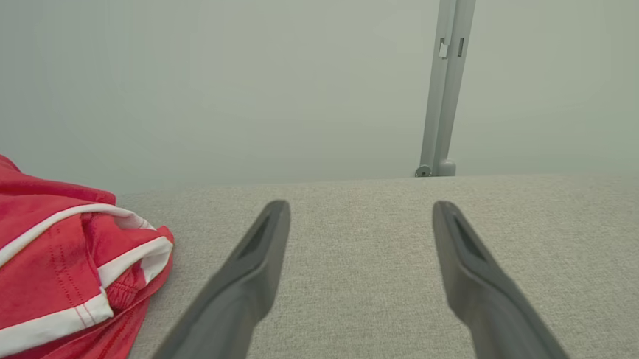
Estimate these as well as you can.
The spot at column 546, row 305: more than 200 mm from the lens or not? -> Yes
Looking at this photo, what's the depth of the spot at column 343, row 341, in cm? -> Approximately 24.8 cm.
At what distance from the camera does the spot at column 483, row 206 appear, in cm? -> I'd say 39.4 cm.
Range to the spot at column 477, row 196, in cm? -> That's 41.6 cm.
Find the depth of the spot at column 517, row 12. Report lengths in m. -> 0.644 m, roughly.
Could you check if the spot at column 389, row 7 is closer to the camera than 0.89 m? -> Yes
